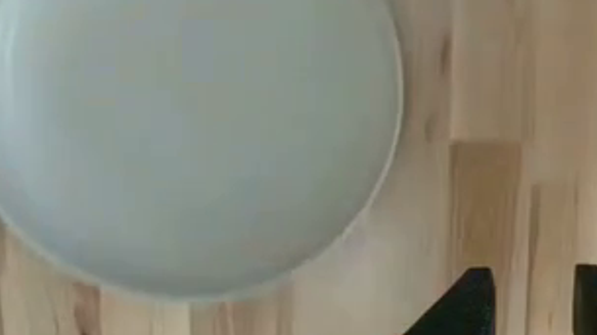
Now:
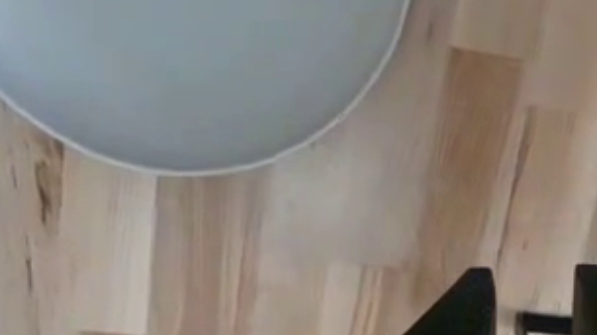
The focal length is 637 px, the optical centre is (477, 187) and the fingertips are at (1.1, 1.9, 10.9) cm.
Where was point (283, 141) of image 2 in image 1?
[299, 252]
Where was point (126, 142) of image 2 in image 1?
[150, 273]
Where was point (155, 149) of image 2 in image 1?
[179, 277]
